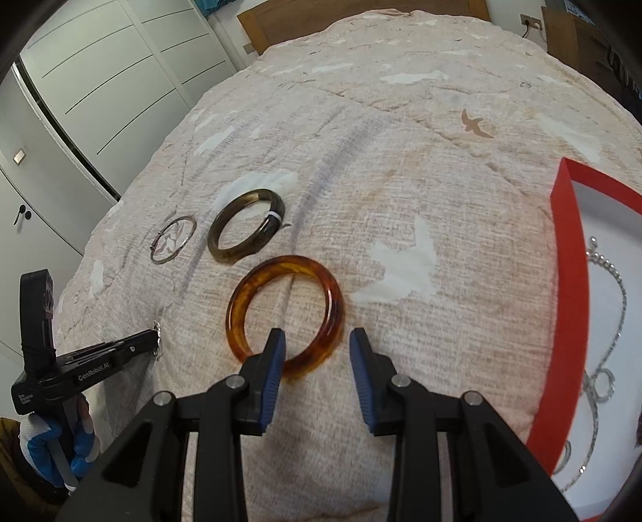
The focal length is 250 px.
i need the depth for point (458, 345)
The camera is 0.099 meters from point (458, 345).
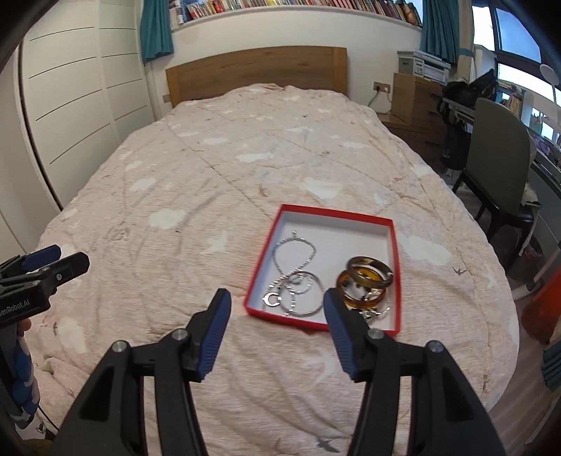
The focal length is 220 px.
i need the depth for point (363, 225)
The camera is 0.366 meters from point (363, 225).
